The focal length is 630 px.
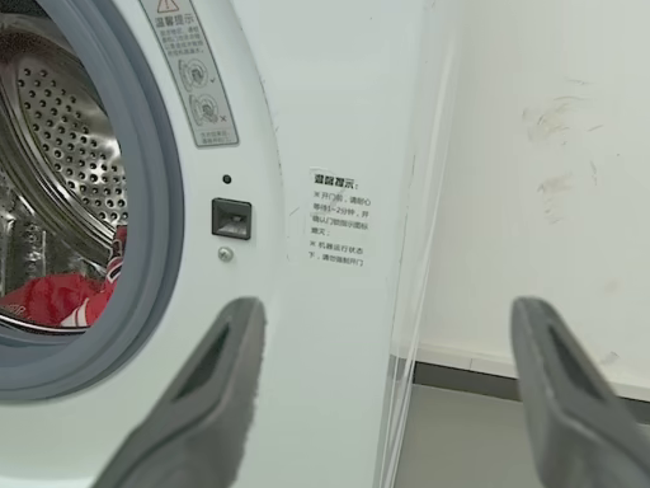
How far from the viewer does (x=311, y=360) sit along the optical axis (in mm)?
358

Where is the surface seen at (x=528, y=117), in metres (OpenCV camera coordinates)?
(0.288, -0.180, 0.873)

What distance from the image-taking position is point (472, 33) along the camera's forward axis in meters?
0.857

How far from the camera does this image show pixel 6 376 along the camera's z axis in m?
0.448

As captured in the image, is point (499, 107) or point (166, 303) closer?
point (166, 303)

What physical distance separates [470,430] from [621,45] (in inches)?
23.36

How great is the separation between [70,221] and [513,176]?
23.83 inches

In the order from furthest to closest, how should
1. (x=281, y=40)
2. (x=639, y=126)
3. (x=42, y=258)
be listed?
1. (x=639, y=126)
2. (x=42, y=258)
3. (x=281, y=40)

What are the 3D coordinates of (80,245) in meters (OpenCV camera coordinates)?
(-0.291, 0.003, 0.769)

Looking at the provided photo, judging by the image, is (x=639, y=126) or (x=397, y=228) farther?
(x=639, y=126)

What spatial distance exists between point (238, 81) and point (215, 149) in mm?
39

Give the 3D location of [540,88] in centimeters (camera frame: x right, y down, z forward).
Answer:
(29.8, -21.7, 85.6)

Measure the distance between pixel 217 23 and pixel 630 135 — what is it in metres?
0.704

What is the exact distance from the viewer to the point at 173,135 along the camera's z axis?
0.355 metres

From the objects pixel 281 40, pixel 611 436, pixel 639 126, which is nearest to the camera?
pixel 611 436

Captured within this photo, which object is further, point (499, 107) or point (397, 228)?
point (499, 107)

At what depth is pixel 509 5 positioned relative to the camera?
83.3cm

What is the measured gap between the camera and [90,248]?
76.8 cm

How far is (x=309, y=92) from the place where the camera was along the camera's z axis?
0.997 ft

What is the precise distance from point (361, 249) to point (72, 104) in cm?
58.1

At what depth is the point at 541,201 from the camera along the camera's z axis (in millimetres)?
905

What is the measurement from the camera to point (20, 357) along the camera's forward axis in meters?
0.468

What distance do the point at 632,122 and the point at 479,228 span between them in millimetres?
261
